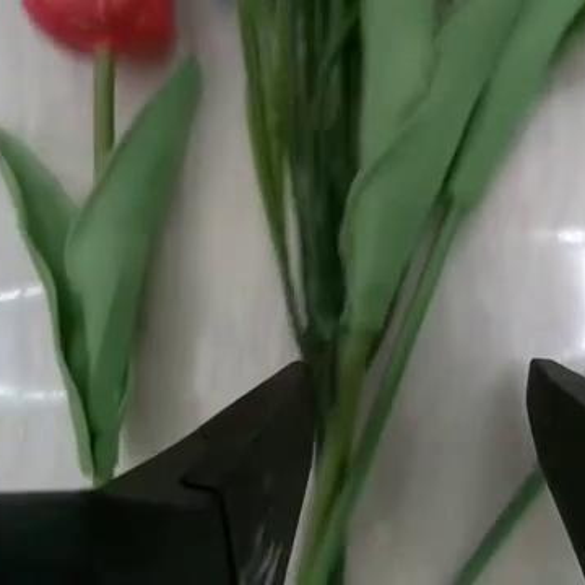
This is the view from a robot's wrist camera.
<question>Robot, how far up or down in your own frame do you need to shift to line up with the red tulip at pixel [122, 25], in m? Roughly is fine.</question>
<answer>Up: 0.07m.</answer>
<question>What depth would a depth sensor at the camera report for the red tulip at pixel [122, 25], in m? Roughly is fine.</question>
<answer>Around 0.12m.</answer>
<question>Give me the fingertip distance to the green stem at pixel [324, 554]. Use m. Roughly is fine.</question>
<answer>Around 0.04m.</answer>
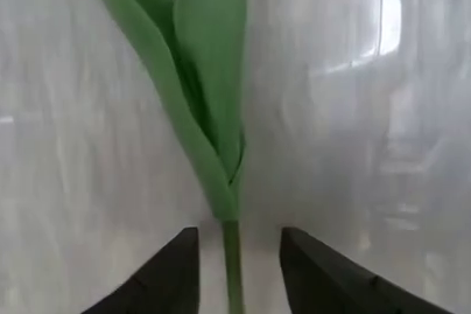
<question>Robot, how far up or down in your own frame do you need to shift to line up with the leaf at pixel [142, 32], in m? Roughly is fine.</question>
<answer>Up: 0.06m.</answer>
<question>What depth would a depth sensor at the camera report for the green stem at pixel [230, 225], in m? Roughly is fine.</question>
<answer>Around 0.11m.</answer>
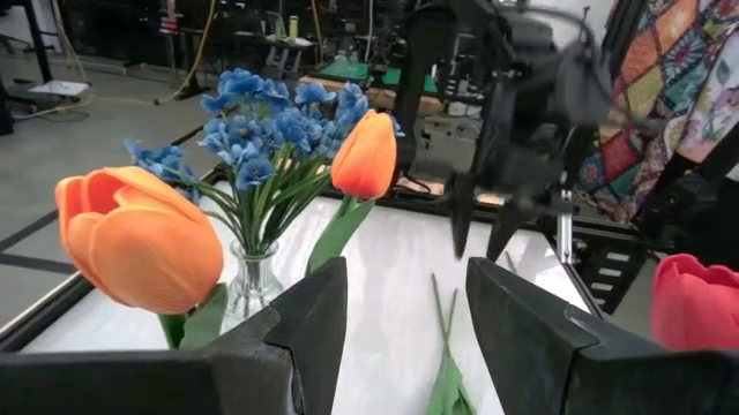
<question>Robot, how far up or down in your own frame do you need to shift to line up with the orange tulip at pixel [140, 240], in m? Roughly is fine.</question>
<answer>Up: 0.02m.</answer>
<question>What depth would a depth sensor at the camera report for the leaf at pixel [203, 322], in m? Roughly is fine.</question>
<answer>Around 0.13m.</answer>
